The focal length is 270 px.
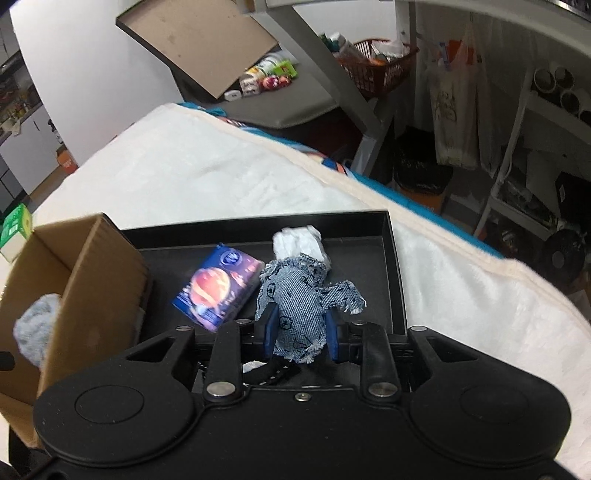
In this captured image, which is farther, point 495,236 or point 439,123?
point 495,236

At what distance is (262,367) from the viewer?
0.172m

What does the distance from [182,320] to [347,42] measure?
0.502 meters

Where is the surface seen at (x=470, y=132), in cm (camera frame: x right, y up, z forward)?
(31.6, 21.0, 42.0)

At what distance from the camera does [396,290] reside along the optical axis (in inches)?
7.37

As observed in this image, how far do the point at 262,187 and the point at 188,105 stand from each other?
45.5 centimetres

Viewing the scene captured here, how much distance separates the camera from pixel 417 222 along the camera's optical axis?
0.235 metres

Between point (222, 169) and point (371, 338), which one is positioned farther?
point (222, 169)

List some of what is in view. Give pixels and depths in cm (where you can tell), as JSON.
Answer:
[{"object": "printed packet", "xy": [218, 290], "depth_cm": 20.8}, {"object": "cardboard box", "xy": [99, 295], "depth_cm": 16.8}, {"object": "blue fuzzy toy", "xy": [35, 325]}]

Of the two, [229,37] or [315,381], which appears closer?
[315,381]

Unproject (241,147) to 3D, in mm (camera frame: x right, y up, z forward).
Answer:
(-85, 133, 360)

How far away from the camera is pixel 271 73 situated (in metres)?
0.646

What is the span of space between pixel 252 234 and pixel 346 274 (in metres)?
0.092

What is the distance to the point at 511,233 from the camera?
556 millimetres

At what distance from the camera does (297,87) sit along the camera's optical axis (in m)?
0.589

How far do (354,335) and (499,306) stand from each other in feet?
0.486

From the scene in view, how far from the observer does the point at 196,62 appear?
0.563m

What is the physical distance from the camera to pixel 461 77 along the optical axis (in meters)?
0.363
